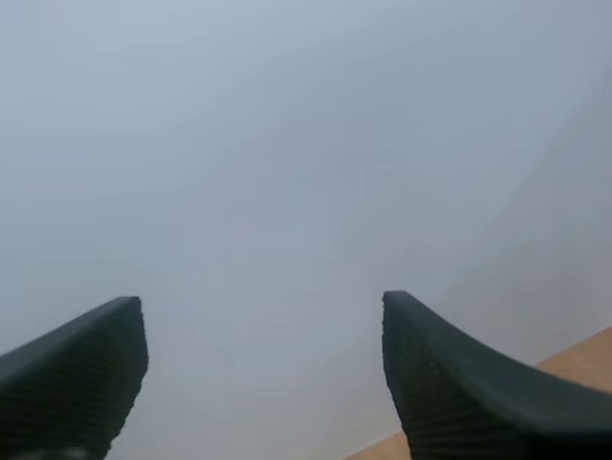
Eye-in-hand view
Q1. Is point column 61, row 388 more remote from the camera than the plain pale wall near column 286, row 118?
A1. no

Q2. Is point column 289, row 124 more remote from the camera than point column 148, row 453?
A2. no

Q3. Is point column 275, row 29 more remote from the camera than point column 345, row 346?
A3. no

Q4. Give me the depth of point column 181, row 148. I need it in centimeters.
A4. 34.9 cm

